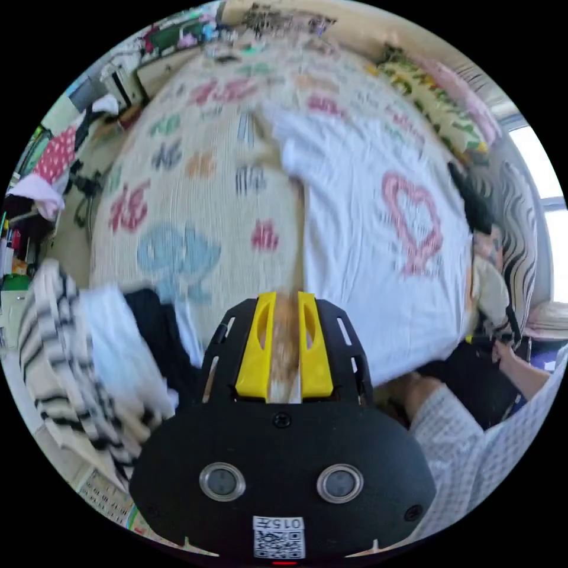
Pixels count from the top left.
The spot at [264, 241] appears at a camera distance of 291mm.
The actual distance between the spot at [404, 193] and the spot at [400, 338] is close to 392mm.
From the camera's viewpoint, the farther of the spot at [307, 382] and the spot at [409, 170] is the spot at [409, 170].
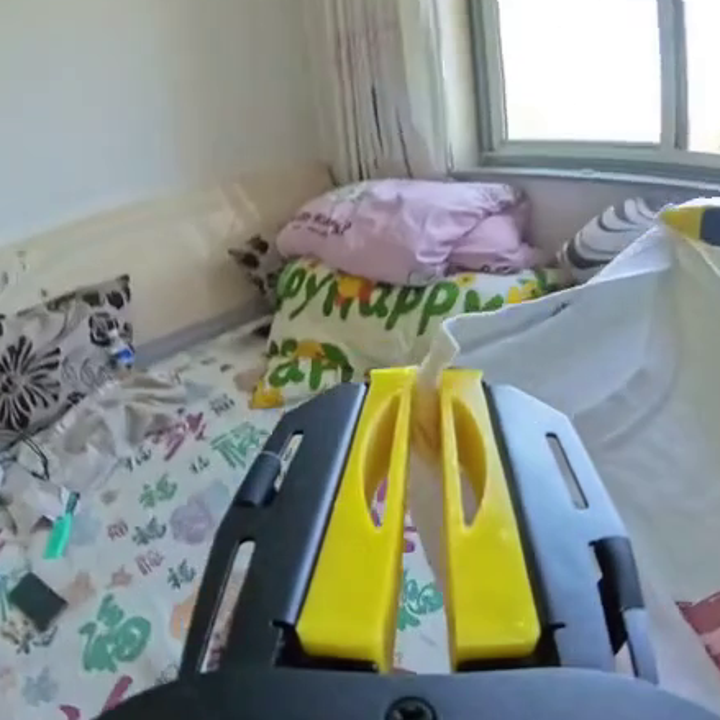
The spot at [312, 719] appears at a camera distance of 48mm.
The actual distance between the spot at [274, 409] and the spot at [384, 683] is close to 1394mm.
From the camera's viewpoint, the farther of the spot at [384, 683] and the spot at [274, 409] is the spot at [274, 409].
